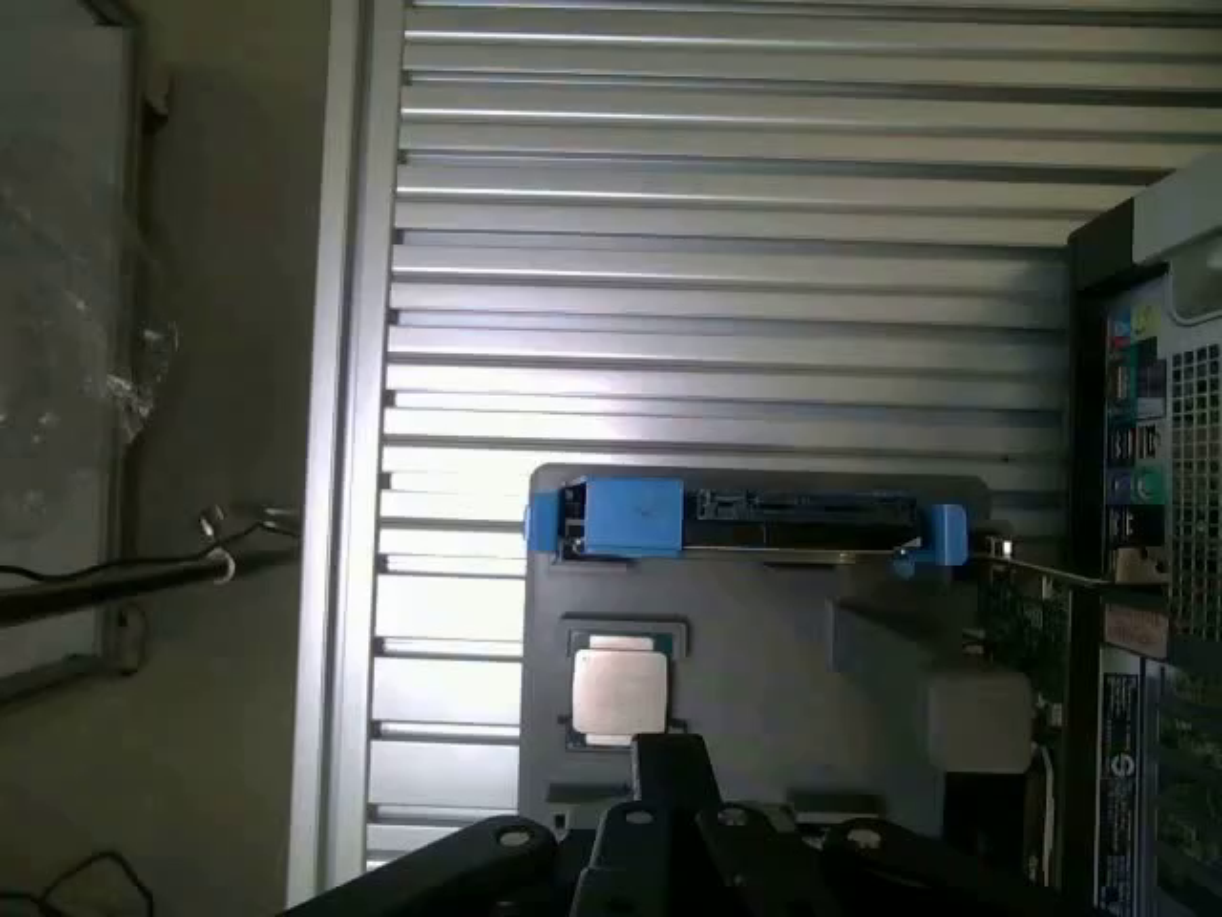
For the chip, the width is 4.2 centimetres.
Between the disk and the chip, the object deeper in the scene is the chip.
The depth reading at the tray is 34.2 centimetres.
